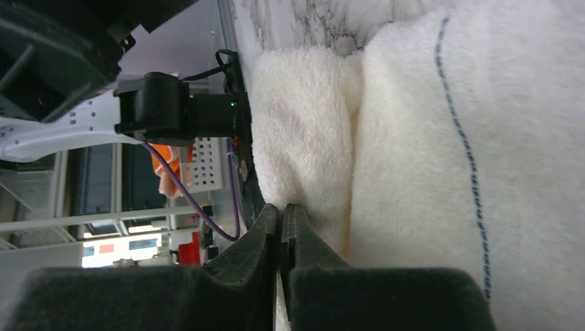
measured depth of the surface at (386, 88): 12.4 cm
camera-nearest of the surface at (6, 132) and the surface at (39, 173): the surface at (6, 132)
larger camera distance the surface at (26, 232) or the surface at (414, 144): the surface at (26, 232)
camera range to the surface at (339, 314): 3.0 cm
viewer distance to the surface at (97, 33): 17.5 cm
